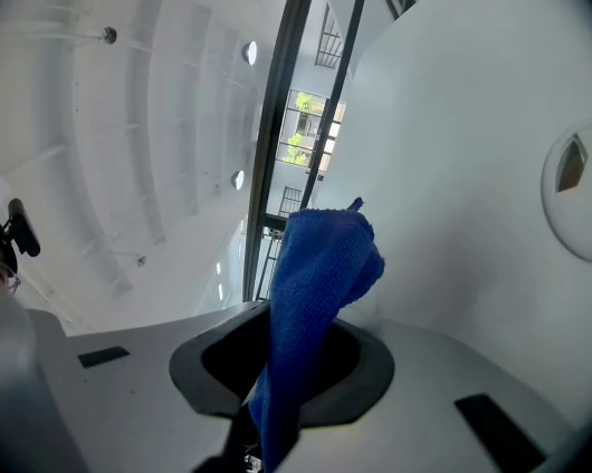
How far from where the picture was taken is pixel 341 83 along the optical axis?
17.98 inches

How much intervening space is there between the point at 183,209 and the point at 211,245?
4.280ft

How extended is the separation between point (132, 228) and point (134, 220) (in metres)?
0.168

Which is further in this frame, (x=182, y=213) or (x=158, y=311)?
(x=182, y=213)

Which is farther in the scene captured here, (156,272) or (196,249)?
(196,249)

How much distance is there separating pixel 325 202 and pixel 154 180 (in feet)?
13.284

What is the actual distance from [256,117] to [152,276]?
6308 millimetres

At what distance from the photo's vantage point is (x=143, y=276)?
2798mm

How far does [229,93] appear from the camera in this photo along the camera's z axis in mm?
3827

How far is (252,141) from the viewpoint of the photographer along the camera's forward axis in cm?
609.2

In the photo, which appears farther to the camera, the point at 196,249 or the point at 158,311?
the point at 196,249

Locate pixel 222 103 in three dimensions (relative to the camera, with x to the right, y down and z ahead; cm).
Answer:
(-212.4, -388.8, 379.1)

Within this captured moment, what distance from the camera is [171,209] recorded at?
3.601 m

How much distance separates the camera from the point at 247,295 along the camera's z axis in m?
1.193

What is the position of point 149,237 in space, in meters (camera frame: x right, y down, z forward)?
(-3.346, 0.080, 3.088)

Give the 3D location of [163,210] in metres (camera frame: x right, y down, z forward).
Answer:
(-3.169, -0.577, 3.342)

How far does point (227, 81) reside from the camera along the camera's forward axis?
11.424ft

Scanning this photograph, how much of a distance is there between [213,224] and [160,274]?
224.2 cm

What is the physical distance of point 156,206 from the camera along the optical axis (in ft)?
10.209

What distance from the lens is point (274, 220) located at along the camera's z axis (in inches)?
31.96

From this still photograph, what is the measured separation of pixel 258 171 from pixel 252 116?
21.979 feet
